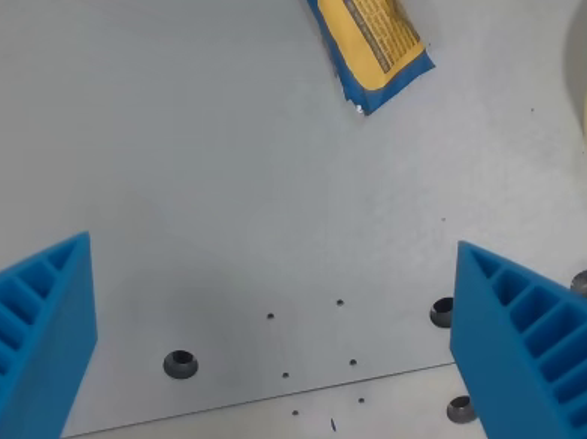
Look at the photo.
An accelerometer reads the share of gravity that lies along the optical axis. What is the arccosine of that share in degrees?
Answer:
around 23 degrees
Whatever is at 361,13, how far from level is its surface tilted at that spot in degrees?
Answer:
around 5 degrees
